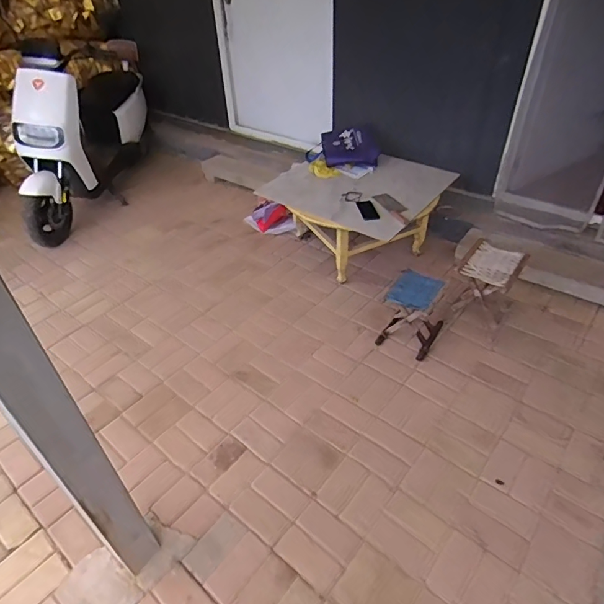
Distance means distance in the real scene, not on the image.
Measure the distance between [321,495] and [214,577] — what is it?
0.380m

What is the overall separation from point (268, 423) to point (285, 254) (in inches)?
39.49

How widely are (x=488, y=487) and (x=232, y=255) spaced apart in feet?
5.127

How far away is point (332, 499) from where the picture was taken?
1.376 m

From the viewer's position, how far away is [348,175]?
2.121 metres

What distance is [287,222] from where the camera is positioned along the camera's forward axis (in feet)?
7.668

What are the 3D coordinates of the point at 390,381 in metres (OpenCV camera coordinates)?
(0.344, 0.308, 1.711)

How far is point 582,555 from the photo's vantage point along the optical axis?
4.056ft

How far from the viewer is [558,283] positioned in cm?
189.8

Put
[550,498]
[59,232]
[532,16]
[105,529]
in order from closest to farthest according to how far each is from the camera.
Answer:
[105,529] → [550,498] → [532,16] → [59,232]

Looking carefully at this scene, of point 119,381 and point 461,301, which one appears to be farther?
point 461,301

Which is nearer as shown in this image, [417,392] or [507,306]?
[417,392]

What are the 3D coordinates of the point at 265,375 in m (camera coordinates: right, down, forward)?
(-0.145, 0.294, 1.753)

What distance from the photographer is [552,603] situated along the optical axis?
3.771 feet

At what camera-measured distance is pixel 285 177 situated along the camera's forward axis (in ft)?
7.000

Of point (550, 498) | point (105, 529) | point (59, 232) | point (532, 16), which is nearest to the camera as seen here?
point (105, 529)

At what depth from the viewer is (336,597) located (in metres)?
1.183

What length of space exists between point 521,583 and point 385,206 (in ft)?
4.679

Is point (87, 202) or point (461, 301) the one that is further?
point (87, 202)

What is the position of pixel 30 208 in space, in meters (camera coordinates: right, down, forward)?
(-1.370, -0.473, 2.211)

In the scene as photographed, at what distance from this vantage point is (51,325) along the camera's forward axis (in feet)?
6.275

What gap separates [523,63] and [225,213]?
1.600 meters

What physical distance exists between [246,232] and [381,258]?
0.750 meters
